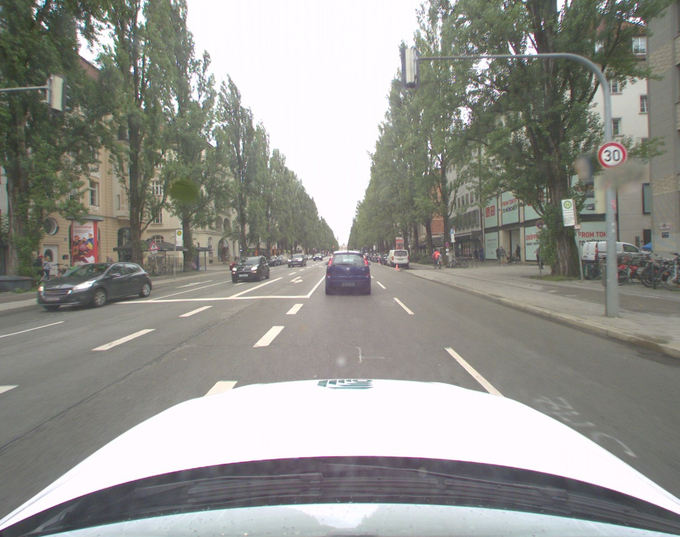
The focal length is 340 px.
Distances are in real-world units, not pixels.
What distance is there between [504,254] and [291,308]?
87.8ft

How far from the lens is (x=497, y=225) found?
37.8 metres

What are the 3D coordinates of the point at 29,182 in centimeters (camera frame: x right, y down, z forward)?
(-1514, -415, 1621)

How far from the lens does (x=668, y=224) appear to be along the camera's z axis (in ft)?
58.5

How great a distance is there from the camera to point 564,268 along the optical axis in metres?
15.6

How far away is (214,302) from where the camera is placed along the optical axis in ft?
36.9

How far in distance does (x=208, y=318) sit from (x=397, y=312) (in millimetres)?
4719

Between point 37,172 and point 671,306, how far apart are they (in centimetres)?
2482

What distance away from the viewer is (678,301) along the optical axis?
355 inches

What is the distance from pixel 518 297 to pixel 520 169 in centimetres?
856

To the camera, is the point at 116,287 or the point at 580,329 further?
the point at 116,287

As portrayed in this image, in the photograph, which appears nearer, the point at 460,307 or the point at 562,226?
the point at 460,307

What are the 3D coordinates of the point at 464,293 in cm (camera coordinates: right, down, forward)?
(468, 90, 1276)

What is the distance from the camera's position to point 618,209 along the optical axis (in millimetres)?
26790

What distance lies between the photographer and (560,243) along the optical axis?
1560cm

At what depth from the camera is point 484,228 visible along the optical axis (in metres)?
41.5

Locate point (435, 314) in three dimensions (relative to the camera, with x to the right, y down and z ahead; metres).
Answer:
(2.37, 1.13, 8.44)

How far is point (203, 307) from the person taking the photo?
32.9ft

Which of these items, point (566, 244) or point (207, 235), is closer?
point (566, 244)

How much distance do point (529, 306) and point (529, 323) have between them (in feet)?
5.83

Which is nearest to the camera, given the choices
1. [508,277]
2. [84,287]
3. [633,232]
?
[84,287]

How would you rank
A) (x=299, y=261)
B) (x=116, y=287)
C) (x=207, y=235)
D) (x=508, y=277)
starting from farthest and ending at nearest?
(x=207, y=235)
(x=299, y=261)
(x=508, y=277)
(x=116, y=287)

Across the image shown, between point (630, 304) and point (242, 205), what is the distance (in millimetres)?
51779
